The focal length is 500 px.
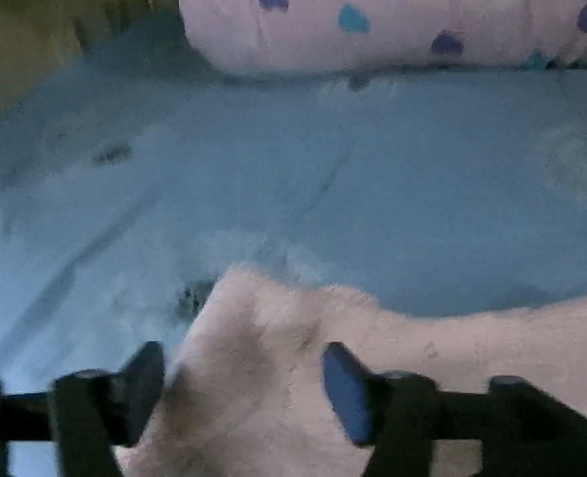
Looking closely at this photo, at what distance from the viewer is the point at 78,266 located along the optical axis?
1.354ft

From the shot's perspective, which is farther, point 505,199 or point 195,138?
point 195,138

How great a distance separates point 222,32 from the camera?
661 millimetres

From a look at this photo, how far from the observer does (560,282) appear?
27.2 cm

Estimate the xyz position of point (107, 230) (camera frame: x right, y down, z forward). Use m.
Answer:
(-0.180, -0.008, 0.459)

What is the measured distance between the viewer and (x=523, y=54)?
21.23 inches

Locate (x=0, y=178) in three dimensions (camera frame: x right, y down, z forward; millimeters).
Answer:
(-463, -97, 687)

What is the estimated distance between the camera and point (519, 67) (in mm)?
563

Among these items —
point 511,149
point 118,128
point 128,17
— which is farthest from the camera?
point 128,17

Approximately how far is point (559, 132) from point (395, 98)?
0.687ft

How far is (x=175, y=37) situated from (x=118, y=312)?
109.8cm

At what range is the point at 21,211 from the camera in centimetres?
55.8

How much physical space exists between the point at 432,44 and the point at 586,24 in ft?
0.654

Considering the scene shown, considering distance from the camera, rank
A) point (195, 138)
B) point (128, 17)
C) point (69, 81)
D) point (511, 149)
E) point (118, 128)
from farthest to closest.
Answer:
point (128, 17) > point (69, 81) > point (118, 128) > point (195, 138) > point (511, 149)

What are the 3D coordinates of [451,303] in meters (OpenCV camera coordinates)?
(0.095, 0.038, 0.284)

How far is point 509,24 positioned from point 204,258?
1.450 feet

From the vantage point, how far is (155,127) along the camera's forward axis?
70.2cm

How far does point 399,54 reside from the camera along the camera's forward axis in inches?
23.54

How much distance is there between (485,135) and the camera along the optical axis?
17.74 inches

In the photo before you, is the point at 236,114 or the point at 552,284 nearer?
the point at 552,284

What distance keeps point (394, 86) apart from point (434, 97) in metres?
0.071

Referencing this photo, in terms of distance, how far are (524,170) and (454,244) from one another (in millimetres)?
118

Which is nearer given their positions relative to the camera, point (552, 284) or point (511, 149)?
point (552, 284)
